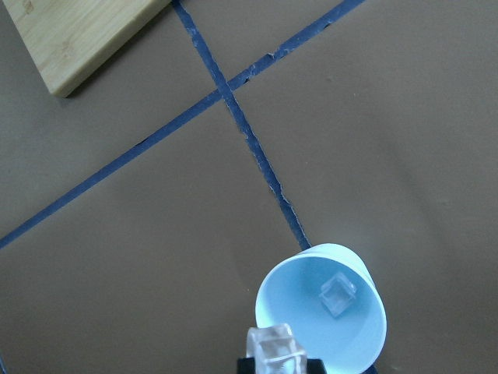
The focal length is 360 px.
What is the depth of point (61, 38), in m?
0.350
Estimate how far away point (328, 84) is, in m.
0.284
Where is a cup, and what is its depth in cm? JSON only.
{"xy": [322, 311], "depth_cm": 27.7}
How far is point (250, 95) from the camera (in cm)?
30.6
